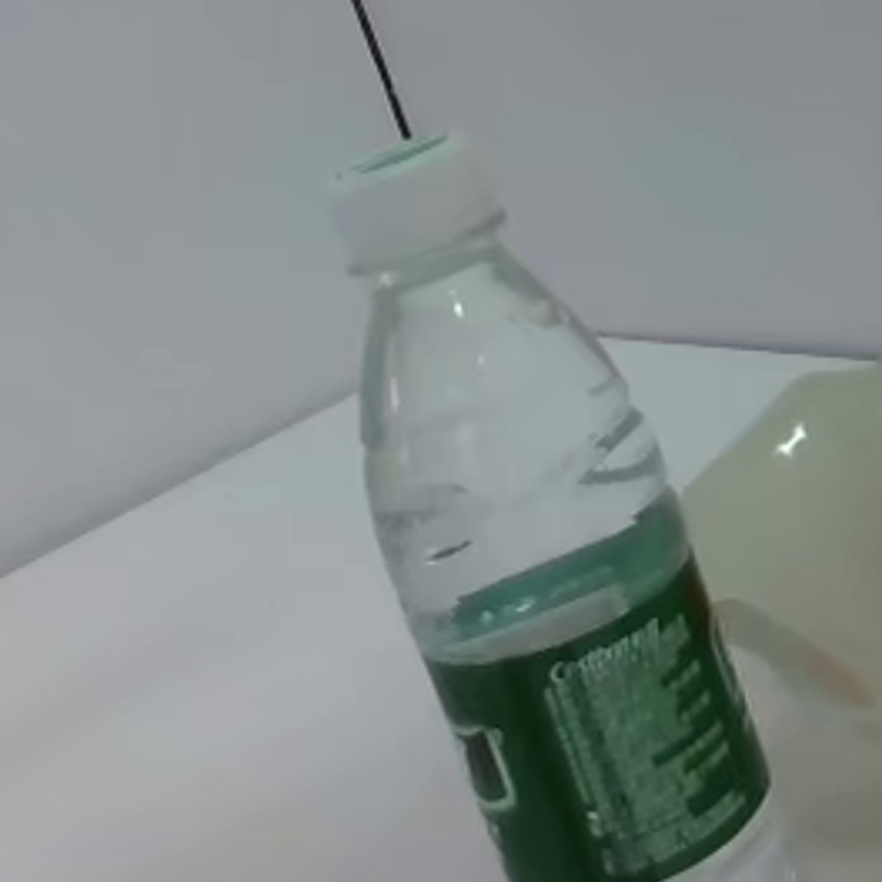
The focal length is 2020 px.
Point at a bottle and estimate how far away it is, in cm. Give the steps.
Location: (522, 502)
Edge pixels: (401, 607), (678, 509)
Size in pixels = sqrt((678 - 401)**2 + (607 - 509)**2) = 294 px
Real size ~ 5.8 cm
Depth = focal length * real size / size in pixels = 2020 * 5.8 / 294 = 39.9 cm
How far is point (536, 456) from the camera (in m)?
0.39
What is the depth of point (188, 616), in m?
0.73
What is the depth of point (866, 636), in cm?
50.6
